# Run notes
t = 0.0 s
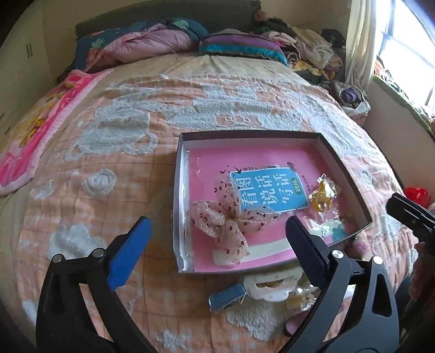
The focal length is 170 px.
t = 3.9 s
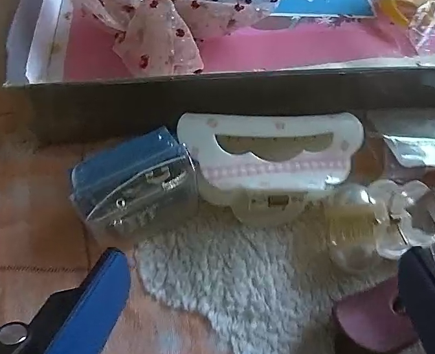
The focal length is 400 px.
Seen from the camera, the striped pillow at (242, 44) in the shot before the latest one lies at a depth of 83.1 centimeters.
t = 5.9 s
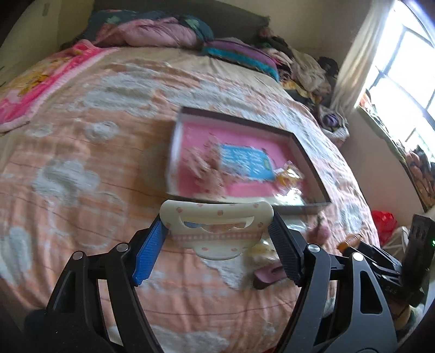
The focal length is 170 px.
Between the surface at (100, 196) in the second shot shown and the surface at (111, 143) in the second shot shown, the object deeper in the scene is the surface at (111, 143) in the second shot shown.
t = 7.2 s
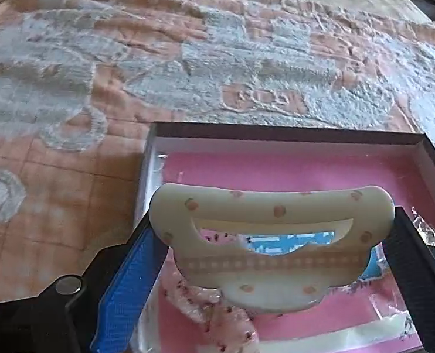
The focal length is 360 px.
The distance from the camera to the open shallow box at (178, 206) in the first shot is 21.0 centimeters.
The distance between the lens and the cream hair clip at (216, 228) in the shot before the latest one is 10.8 centimeters.
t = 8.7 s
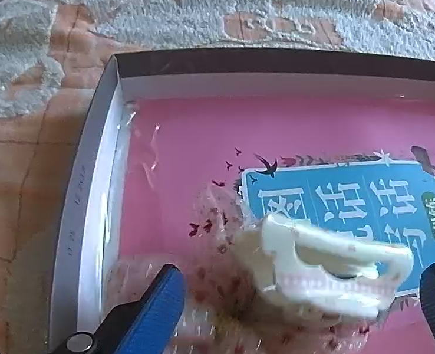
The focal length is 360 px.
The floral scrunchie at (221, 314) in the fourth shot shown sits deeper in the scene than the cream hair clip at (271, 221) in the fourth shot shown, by 11.9 centimeters.
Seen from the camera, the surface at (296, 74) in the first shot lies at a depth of 75.7 centimeters.
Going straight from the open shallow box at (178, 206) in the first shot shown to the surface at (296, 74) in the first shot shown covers 95.9 centimeters.
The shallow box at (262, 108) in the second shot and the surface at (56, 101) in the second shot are 8.5 centimeters apart.
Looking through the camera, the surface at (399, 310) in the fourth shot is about 26.1 centimeters away.
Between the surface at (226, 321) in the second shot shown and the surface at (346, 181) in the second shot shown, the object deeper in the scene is the surface at (346, 181) in the second shot shown.
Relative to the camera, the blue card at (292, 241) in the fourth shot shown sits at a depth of 11.3 centimeters.
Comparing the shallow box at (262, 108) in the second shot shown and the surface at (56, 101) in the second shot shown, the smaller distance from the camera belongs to the surface at (56, 101) in the second shot shown.
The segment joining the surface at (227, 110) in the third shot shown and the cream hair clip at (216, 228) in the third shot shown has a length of 41.5 centimeters.
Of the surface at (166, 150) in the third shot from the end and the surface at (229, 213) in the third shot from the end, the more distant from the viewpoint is the surface at (166, 150) in the third shot from the end.
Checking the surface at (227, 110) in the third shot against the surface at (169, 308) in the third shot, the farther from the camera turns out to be the surface at (227, 110) in the third shot.
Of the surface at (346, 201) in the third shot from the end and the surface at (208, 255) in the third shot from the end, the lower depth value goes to the surface at (208, 255) in the third shot from the end.
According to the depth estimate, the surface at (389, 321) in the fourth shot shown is 25.5 centimeters from the camera.
